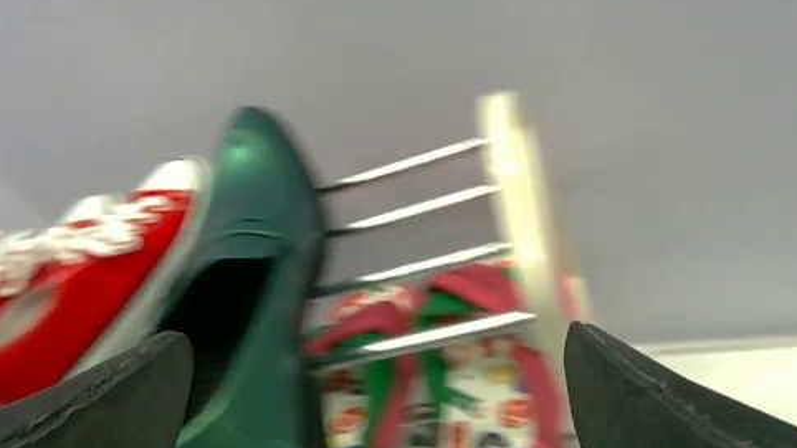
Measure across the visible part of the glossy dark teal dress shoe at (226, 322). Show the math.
Actual size ≈ 7.2 cm
Endpoints: (164, 322), (301, 322)
Apparent size = 301 - 164 = 137 px
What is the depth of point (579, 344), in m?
0.139
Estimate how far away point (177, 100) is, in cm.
59.9
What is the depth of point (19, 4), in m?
0.554
